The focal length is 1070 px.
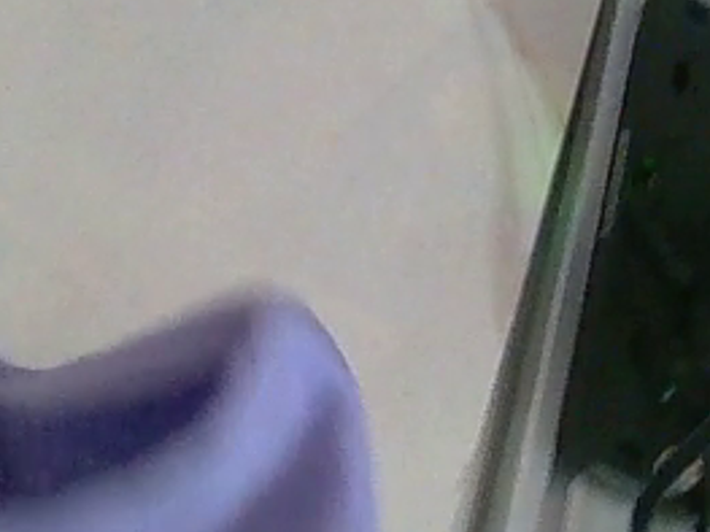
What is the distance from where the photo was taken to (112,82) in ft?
0.939

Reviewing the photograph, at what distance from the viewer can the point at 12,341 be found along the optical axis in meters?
0.250

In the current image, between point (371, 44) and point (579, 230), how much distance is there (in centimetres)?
8.9

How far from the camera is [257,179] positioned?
297 mm

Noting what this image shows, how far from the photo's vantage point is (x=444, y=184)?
12.88 inches

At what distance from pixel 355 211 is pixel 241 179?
0.035 meters

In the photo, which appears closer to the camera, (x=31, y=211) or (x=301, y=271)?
(x=31, y=211)

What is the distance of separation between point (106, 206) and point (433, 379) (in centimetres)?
10.2

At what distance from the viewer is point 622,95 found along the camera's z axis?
0.373 m

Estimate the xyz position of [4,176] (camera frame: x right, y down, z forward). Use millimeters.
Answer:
(-88, -22, 262)

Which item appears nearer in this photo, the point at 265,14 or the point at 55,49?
the point at 55,49

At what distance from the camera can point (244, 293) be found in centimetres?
28.2

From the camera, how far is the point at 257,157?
29.9cm

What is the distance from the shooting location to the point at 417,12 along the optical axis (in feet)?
1.138

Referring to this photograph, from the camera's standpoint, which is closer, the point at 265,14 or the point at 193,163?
the point at 193,163

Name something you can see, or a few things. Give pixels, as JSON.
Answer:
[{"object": "t-shirt", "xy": [238, 455]}]

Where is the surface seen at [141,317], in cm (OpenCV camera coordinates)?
(-5.4, 1.3, 26.7)
